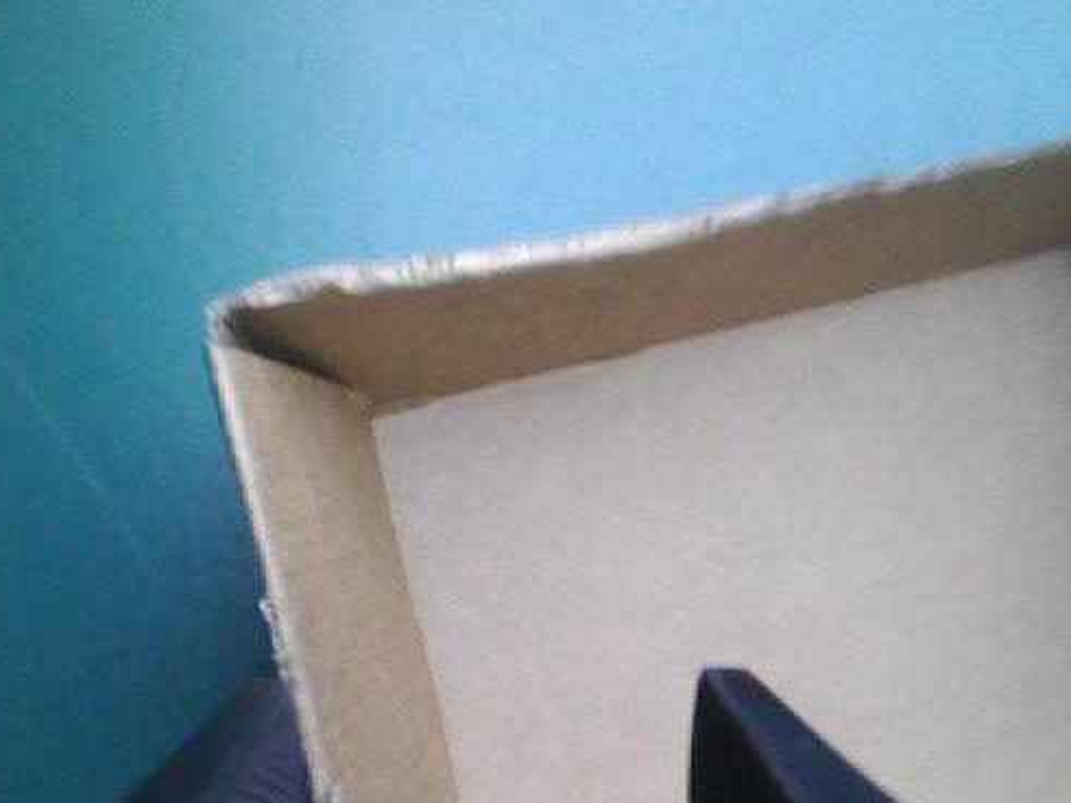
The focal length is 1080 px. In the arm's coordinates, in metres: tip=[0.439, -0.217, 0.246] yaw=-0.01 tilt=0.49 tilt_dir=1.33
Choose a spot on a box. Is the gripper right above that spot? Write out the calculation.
Box: at (838, 441)
Going straight down, the gripper lands at: (426, 665)
Offset right in the image ~ 0.116 m
Offset up in the image ~ 0.057 m
Image right, in the arm's axes = (cos(yaw), sin(yaw)) = (cos(-0.01), sin(-0.01)) = (1.000, -0.010)
Image up, in the arm's axes = (-sin(yaw), cos(yaw)) = (0.010, 1.000)
Move = offset right * image right + offset up * image up = 0.116 * (1.000, -0.010) + 0.057 * (0.010, 1.000) = (0.117, 0.056) m
Goal = tip + move = (0.439, -0.217) + (0.117, 0.056) = (0.556, -0.161) m
Distance to move = sqrt(0.117**2 + 0.056**2) = 0.130 m
Lined up (within 0.02 m)? 0.130 >= 0.02, so no
